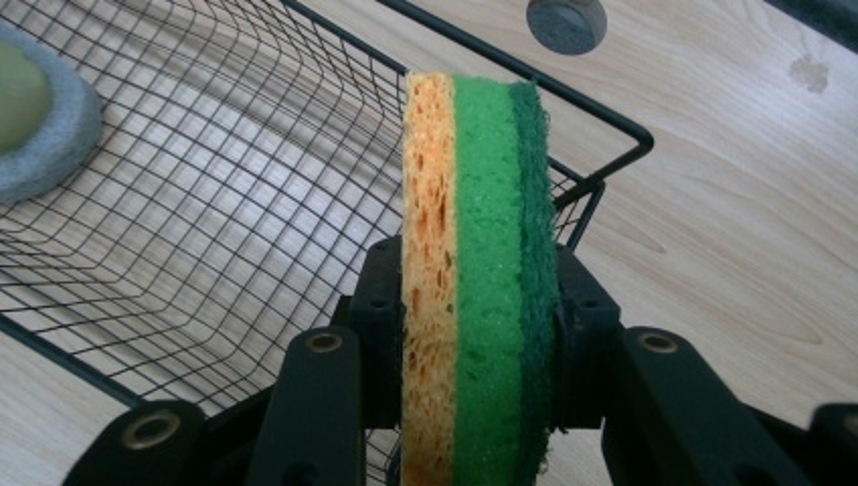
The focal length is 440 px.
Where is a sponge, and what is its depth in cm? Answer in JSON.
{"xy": [478, 248], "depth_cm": 7.5}
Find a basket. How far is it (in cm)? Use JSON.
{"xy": [181, 258], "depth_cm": 21.7}
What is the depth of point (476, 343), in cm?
7.3
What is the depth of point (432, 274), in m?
0.07
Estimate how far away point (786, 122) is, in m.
0.26
